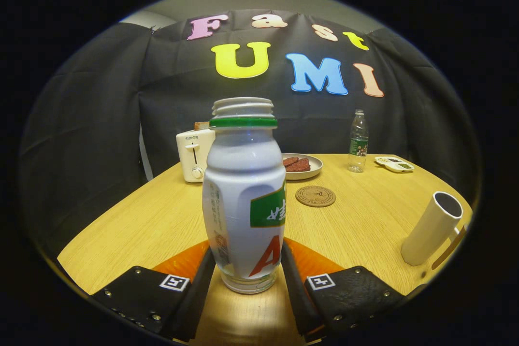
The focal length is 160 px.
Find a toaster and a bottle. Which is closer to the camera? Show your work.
Toaster: pixel (195, 139), depth ≈ 37.2 cm
Bottle: pixel (243, 197), depth ≈ 8.3 cm
Depths: 8.3 < 37.2
Closer: bottle
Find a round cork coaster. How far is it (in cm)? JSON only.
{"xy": [314, 195], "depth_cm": 34.6}
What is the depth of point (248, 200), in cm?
8.4
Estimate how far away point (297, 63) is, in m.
0.583
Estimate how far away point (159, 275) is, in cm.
6.5
